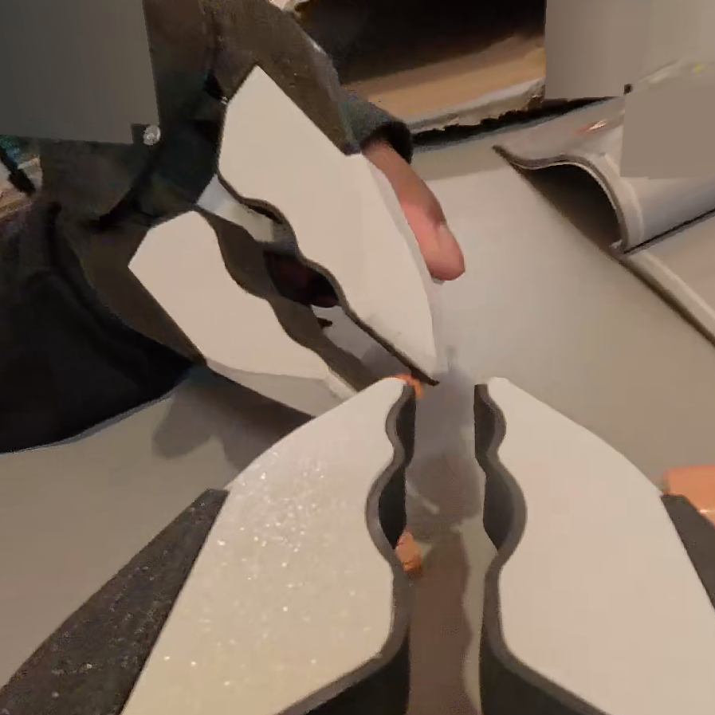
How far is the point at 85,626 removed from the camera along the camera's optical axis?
0.247 ft

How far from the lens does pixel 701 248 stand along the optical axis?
0.246 m

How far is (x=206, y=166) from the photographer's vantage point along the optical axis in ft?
0.654

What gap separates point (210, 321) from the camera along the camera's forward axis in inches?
6.89

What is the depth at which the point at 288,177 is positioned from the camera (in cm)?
16.7

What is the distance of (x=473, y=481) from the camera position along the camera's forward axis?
0.697 feet

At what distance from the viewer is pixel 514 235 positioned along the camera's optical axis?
31.5 centimetres

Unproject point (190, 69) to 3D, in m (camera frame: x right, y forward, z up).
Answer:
(-0.041, 0.186, 0.073)

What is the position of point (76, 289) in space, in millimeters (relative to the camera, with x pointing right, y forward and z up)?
(-120, 308, 26)

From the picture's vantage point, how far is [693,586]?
7.2 centimetres

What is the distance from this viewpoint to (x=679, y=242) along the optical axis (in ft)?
0.831
